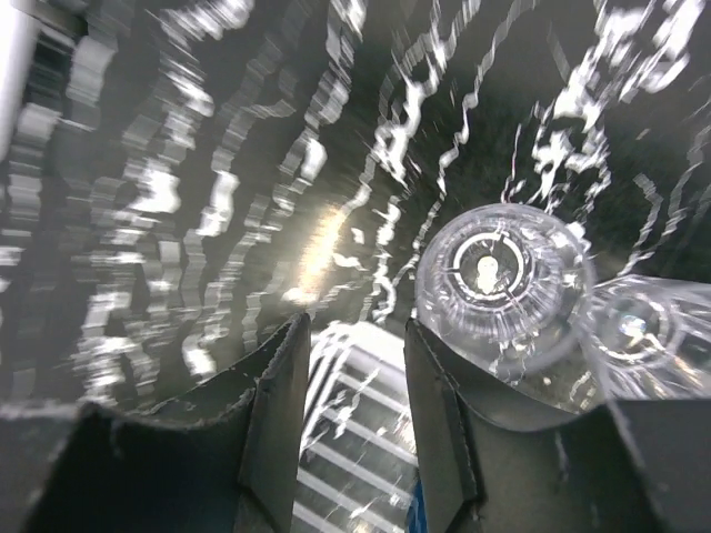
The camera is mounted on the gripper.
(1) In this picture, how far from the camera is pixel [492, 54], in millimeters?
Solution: 278
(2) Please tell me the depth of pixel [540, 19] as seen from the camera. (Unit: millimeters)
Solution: 269
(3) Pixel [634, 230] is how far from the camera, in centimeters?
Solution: 27.6
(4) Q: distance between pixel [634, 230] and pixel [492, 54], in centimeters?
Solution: 14.5
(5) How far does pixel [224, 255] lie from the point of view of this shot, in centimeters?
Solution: 33.7
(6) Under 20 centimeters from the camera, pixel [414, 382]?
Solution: Yes.
